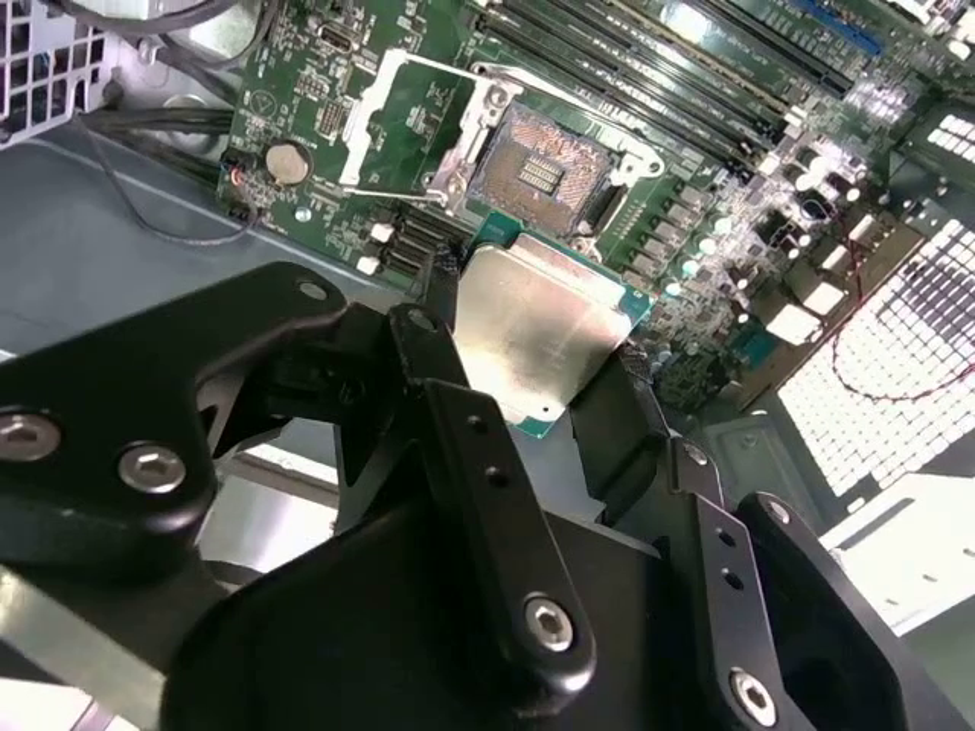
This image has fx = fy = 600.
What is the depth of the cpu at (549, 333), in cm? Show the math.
Actual size ≈ 4.2 cm
Endpoints: (468, 262), (595, 373)
Apparent size = √((595 - 468)² + (373 - 262)²) = 169 px
Distance = focal length · actual size / apparent size = 600 · 4.2 / 169 = 14.9 cm
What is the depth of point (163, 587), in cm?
6.1
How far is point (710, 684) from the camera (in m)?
0.066
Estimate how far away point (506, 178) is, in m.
0.294
